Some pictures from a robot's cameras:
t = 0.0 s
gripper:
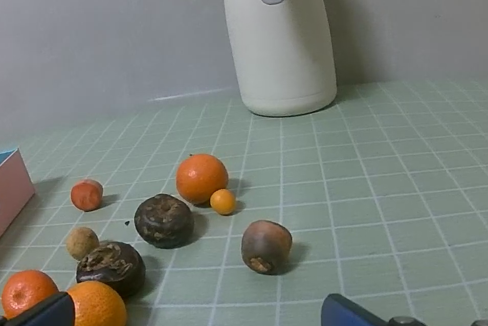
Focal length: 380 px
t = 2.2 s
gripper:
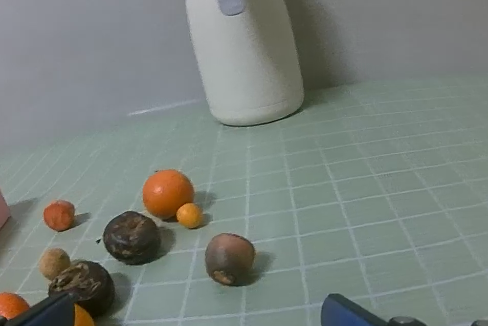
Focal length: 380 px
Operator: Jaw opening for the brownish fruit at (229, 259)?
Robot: 0.030 m.
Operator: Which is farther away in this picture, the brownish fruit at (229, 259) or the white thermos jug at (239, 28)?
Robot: The white thermos jug.
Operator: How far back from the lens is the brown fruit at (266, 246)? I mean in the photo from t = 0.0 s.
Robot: 0.220 m.
